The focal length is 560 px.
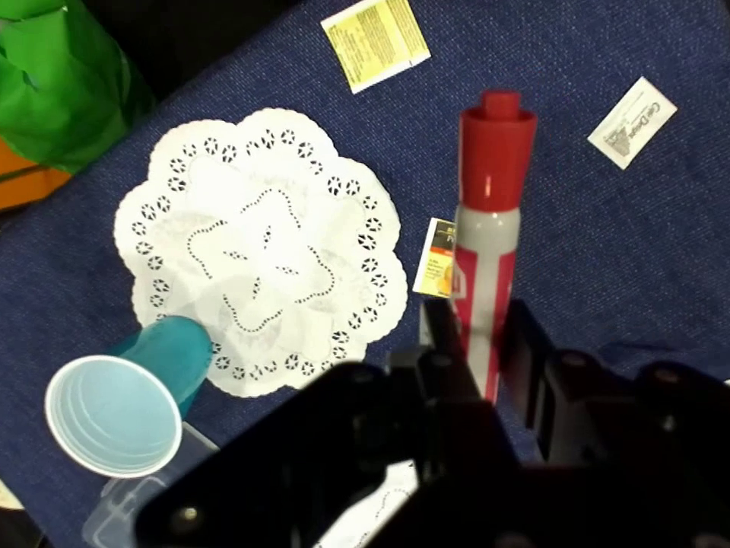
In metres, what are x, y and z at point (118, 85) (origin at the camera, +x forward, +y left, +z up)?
(1.014, 0.445, 0.340)

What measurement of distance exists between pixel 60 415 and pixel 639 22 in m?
0.501

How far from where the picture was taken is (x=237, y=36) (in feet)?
3.700

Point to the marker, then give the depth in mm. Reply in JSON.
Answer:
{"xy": [497, 164], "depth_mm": 133}

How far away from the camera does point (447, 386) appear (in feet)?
0.384

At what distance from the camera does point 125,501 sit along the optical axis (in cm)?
47.4

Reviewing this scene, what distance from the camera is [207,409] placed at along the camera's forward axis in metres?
0.510

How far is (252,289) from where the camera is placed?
472 millimetres

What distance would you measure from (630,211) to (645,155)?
1.72 inches

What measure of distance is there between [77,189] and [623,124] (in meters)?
0.436

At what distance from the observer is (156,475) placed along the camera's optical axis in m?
0.479

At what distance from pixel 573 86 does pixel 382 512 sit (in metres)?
0.404

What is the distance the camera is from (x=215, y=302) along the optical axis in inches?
18.83

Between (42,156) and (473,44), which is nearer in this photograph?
(473,44)

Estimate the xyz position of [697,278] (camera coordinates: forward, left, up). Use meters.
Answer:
(0.455, -0.272, -0.003)

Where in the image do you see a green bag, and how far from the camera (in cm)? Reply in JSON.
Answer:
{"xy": [56, 84], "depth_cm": 91.1}

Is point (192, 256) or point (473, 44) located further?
point (192, 256)

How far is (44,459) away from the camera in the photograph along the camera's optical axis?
53.8 centimetres

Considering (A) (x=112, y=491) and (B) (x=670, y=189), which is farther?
(A) (x=112, y=491)
